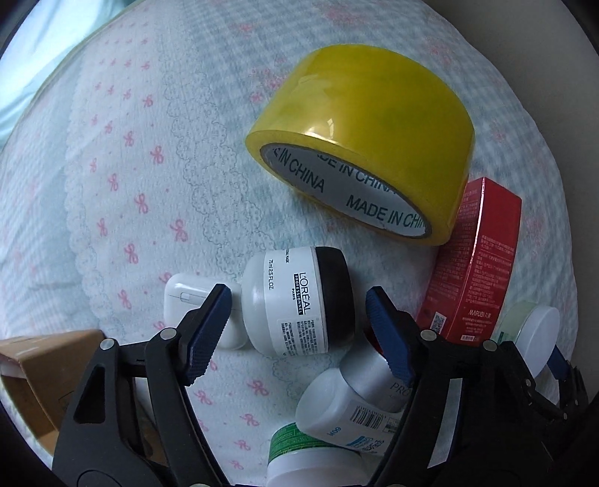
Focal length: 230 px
**What's the range from the camera to the point at x=309, y=233? Roughly is fine. Write numbers in words.**
fourteen centimetres

**Which of the two, the point at x=180, y=342 or the point at x=356, y=177, is further from the camera?**
the point at x=356, y=177

**please estimate depth for the point at x=216, y=393
Roughly is fine. Write numbers in words.**
thirteen centimetres

**Find the distance between the point at x=212, y=194 and the camera. Roughly is fine. Write numbers in words.**
fourteen centimetres

**Report the depth value at the point at x=236, y=292. Roughly is fine. Write numbers in words.**
thirteen centimetres

**What depth does the camera see the point at x=373, y=241 at? Roughly is fine. Write numbers in words.**
fourteen centimetres

**How far is the point at x=212, y=194 away from the point at x=180, y=342? Roughly is fine. Write numbers in words.**
ten centimetres

